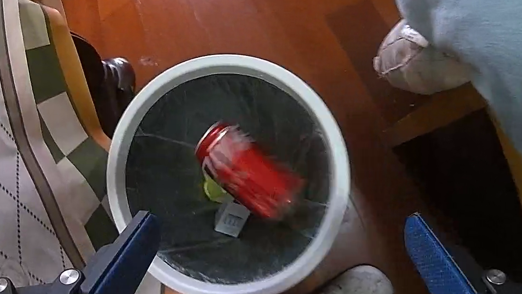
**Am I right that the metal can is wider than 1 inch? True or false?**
True

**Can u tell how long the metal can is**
5.1 inches

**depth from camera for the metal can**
12.9 inches

